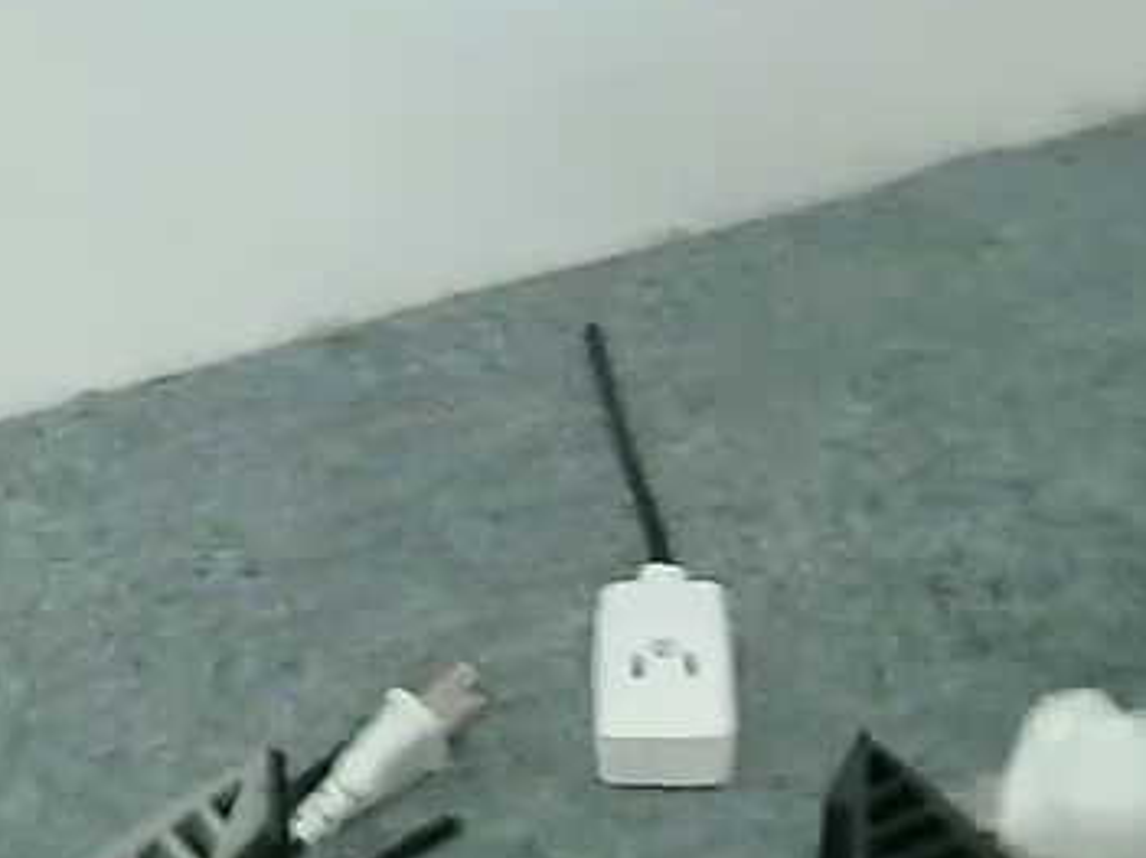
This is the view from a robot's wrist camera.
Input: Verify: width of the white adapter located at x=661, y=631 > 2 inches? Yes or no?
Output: No.
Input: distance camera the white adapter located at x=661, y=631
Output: 13.3 inches.
